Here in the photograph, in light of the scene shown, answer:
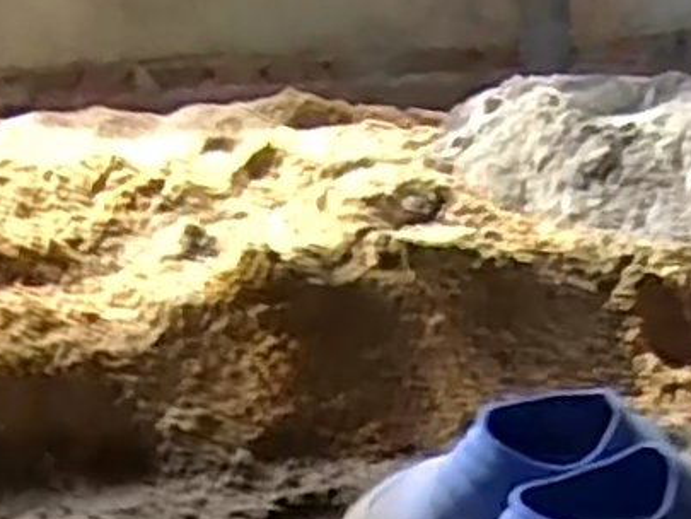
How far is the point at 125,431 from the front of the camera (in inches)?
47.83

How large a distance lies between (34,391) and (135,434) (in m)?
0.120

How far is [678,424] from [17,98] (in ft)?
5.344

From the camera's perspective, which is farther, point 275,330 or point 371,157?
point 371,157

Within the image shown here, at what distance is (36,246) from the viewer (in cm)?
142.2

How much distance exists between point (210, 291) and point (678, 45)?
1811 mm

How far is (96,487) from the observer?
1.185 meters

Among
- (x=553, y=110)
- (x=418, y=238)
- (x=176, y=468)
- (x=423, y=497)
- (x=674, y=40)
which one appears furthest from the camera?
(x=674, y=40)

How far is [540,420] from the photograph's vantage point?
874 millimetres

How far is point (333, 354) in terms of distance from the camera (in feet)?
4.173

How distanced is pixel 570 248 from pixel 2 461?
2.499ft

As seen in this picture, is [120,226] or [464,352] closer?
[464,352]

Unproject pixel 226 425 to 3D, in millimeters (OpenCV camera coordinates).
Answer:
(-134, 186, 1224)

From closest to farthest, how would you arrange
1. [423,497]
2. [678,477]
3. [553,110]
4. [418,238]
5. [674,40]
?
[678,477]
[423,497]
[418,238]
[553,110]
[674,40]

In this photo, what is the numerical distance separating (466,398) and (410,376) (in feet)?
0.226

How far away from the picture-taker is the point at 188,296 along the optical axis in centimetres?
130.4

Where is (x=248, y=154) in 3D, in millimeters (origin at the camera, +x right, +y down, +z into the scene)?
(-159, -170, 1809)

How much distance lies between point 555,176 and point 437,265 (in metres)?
0.352

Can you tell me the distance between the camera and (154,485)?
3.840ft

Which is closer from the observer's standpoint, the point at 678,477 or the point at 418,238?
the point at 678,477

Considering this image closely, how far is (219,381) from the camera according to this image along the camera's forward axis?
1.245m

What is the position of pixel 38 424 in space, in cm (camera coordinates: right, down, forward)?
(-33.5, 17.9, 118.5)

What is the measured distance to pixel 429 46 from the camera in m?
2.666
